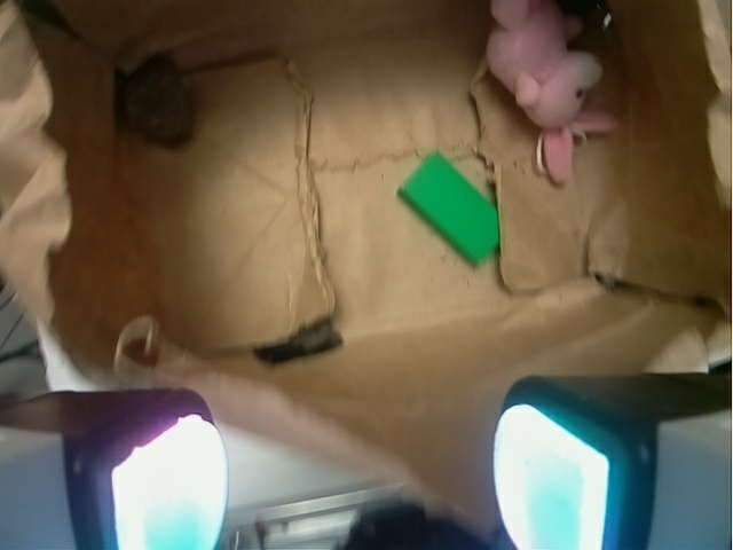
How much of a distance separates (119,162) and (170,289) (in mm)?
77

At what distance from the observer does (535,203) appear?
227 millimetres

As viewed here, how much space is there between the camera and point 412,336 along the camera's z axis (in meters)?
0.22

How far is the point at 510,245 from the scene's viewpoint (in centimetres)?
22.6

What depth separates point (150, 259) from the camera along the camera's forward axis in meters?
0.22

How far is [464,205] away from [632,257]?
101mm

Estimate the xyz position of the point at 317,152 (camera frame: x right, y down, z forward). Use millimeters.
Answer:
(-18, -78, 230)

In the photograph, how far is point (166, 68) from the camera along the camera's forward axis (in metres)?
0.21

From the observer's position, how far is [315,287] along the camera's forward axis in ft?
0.75

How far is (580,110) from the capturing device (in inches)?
8.01

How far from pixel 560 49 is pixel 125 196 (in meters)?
0.25

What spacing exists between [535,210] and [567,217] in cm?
2.1

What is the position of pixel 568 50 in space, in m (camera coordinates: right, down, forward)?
(0.117, -0.121, 0.188)

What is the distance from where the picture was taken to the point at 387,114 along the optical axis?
0.23 meters

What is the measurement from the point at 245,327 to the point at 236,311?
11 mm

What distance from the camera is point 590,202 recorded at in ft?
0.73

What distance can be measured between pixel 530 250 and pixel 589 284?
0.133 ft

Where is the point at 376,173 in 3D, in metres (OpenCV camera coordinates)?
(0.017, -0.065, 0.231)
